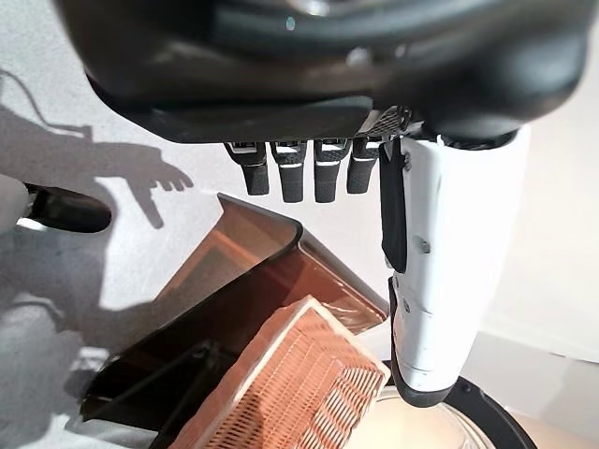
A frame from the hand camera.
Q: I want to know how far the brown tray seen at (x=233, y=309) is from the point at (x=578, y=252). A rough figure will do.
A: 144 centimetres
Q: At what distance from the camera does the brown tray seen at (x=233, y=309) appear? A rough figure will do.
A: 43 centimetres
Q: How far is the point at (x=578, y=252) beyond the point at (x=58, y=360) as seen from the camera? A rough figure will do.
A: 73 centimetres
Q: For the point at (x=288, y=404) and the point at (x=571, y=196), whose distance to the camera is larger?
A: the point at (x=571, y=196)
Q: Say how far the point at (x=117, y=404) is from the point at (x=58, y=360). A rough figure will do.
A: 16 centimetres
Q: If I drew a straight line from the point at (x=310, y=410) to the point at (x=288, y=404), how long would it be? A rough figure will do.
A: 5 centimetres
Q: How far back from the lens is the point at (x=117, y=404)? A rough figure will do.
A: 43 centimetres
